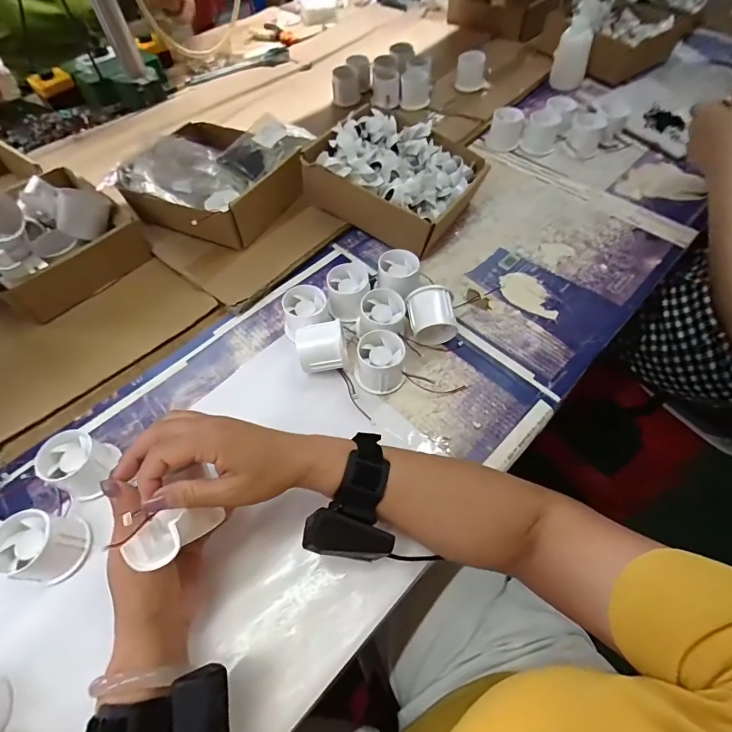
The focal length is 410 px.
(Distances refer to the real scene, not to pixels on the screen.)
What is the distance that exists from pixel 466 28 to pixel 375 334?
3.126ft

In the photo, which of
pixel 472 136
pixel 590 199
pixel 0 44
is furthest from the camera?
pixel 0 44

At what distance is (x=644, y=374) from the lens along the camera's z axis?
2.364ft

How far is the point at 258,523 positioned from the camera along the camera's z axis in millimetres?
383

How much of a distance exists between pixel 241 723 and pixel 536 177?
0.789m

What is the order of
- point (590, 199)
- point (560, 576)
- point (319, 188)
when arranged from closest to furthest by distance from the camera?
1. point (560, 576)
2. point (319, 188)
3. point (590, 199)

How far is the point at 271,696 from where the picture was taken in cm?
31.9

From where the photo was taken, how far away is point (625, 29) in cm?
84.8

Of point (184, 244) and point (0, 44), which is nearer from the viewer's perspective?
point (184, 244)

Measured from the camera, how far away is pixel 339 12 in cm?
110.2

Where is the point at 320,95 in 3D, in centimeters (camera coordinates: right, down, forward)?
(-9.3, -55.2, 82.8)

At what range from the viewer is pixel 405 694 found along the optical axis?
0.465 metres

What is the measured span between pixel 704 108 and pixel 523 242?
1.049 feet

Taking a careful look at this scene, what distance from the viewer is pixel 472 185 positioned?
1.848 feet

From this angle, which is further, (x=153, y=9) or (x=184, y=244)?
(x=153, y=9)

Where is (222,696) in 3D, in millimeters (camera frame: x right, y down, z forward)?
(-95, 220, 269)

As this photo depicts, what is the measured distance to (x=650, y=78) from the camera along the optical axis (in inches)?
31.03

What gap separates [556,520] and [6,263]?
646 mm

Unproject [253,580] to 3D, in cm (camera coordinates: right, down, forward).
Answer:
(-10.0, 19.1, 36.2)

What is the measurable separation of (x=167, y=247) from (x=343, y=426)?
0.399 m

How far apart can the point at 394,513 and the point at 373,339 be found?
187mm

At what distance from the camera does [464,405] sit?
1.471 ft
